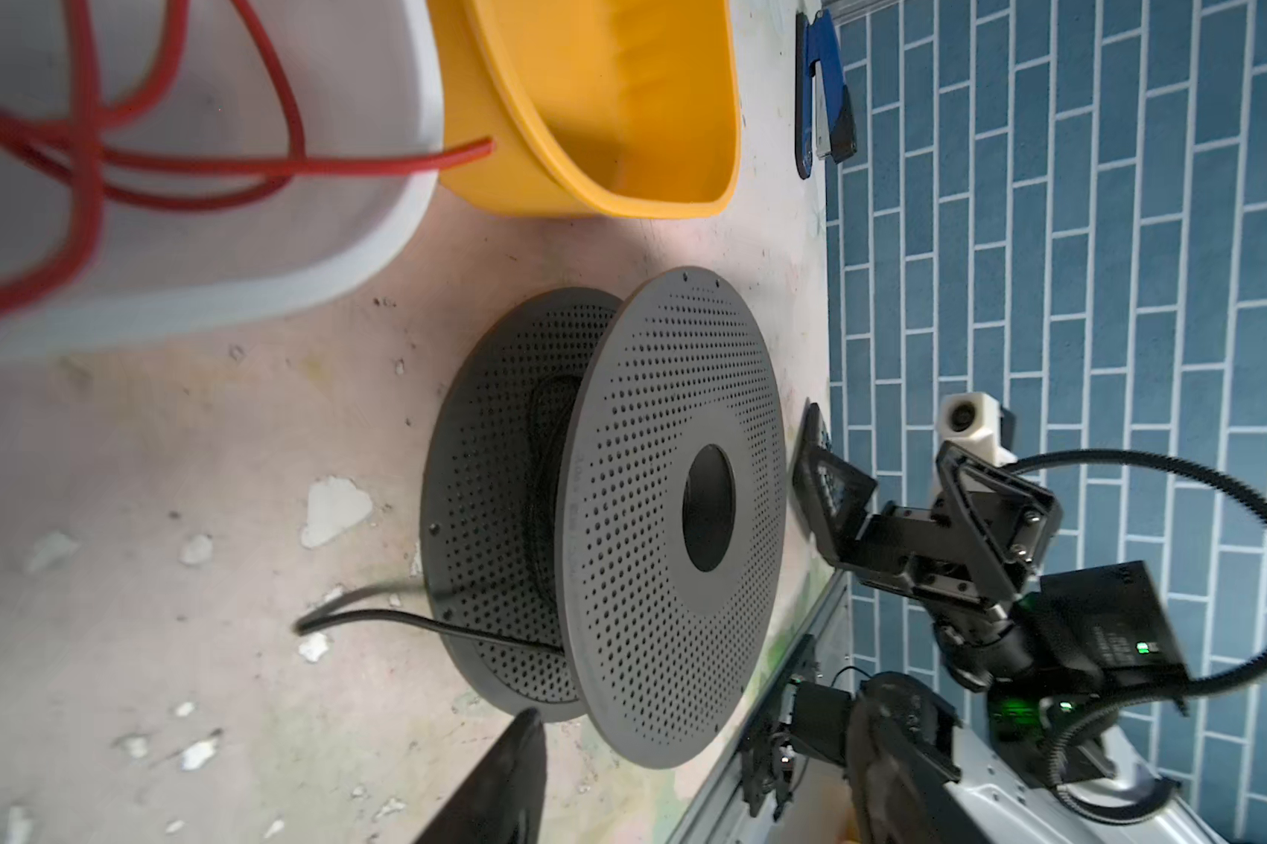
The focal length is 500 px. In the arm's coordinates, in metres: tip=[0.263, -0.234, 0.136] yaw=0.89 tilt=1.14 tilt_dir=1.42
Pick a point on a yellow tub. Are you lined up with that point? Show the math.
Yellow tub: at (582, 42)
Going straight down, the gripper lands at: (324, 623)
Gap right in the picture ≈ 0.107 m
Gap up in the picture ≈ 0.233 m
Picture right, in the arm's axes = (cos(yaw), sin(yaw)) = (cos(0.89), sin(0.89)) = (0.629, 0.777)
Picture up, in the arm's axes = (-sin(yaw), cos(yaw)) = (-0.777, 0.629)
Move = gap right × picture right + gap up × picture up = 0.107 × (0.629, 0.777) + 0.233 × (-0.777, 0.629) = (-0.114, 0.230) m
Goal = tip + move = (0.263, -0.234) + (-0.114, 0.230) = (0.149, -0.004) m
Distance to move = √((-0.114)² + 0.230²) = 0.257 m
Lined up (within 0.02 m)? 0.257 ≥ 0.02, so no
